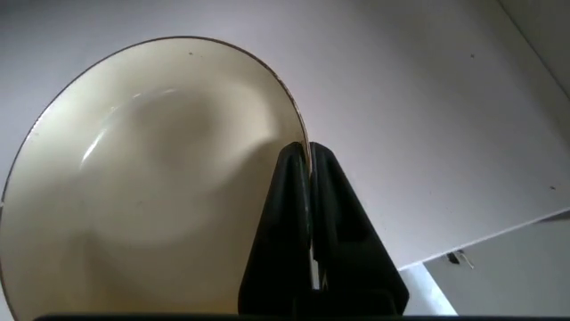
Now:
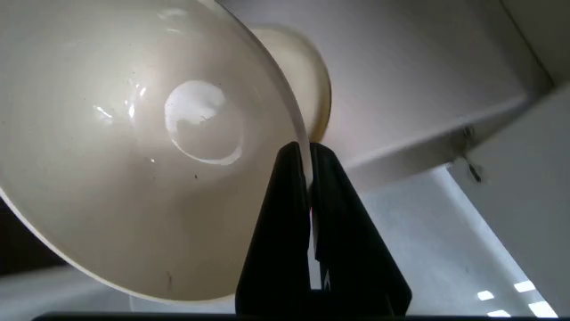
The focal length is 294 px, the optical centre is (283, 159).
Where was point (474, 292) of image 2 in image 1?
out of view
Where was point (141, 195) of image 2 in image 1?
out of view
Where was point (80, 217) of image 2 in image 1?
out of view
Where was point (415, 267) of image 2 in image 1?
out of view
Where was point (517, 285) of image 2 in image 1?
out of view
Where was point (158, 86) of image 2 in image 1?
out of view
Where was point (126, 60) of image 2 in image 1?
out of view
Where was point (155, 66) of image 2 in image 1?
out of view
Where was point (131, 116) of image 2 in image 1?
out of view
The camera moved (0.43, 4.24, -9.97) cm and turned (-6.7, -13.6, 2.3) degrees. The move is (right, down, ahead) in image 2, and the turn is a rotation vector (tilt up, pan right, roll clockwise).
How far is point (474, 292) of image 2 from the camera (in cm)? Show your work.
Same point in image 1: out of view, so can't triangulate
Estimated depth ≈ 52.6 cm
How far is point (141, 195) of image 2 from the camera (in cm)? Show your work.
Same point in image 1: out of view, so can't triangulate
Estimated depth ≈ 17.9 cm
